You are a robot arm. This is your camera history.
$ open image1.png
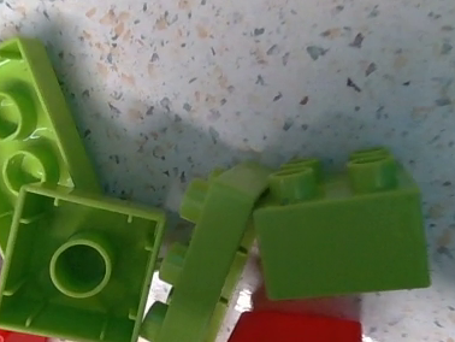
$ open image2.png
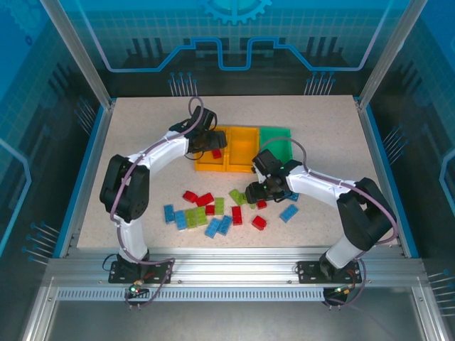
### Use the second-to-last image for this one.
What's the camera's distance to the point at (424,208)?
~4.5 inches

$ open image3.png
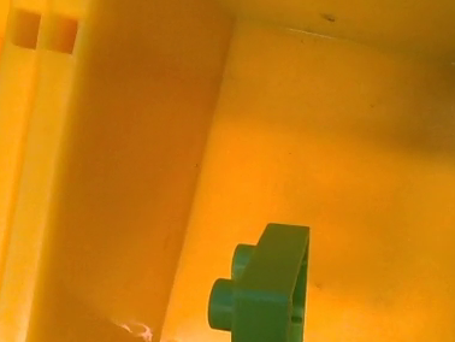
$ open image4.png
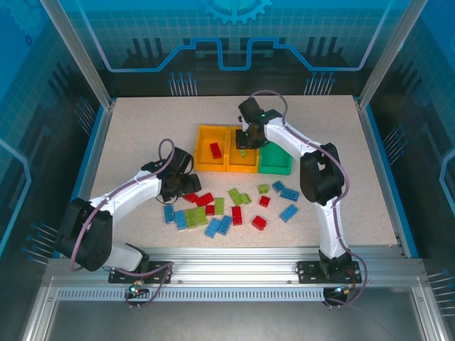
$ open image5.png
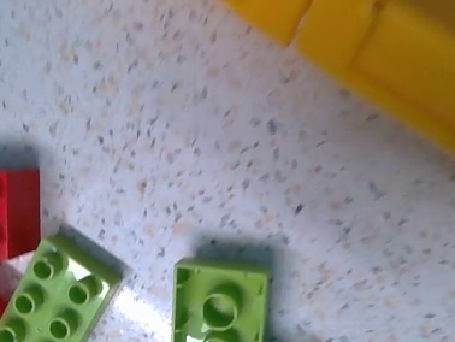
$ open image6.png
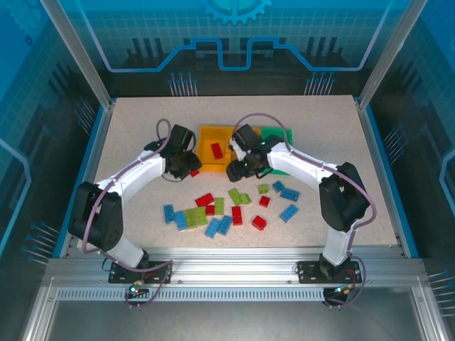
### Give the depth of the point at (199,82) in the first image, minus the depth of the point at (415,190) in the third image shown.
-0.8 inches

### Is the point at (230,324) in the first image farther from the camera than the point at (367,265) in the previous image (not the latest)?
Nope

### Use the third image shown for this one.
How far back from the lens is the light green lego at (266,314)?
~2.9 inches

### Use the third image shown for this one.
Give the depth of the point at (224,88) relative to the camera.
~6.2 inches

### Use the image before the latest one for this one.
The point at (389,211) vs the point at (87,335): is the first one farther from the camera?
Nope

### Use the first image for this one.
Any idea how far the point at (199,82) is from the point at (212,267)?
~1.9 inches

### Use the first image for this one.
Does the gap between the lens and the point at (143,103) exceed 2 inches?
Yep

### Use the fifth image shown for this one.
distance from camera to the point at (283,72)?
~6.3 inches

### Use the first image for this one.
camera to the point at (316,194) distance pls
~3.9 inches

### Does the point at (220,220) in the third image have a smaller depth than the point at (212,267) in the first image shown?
Nope

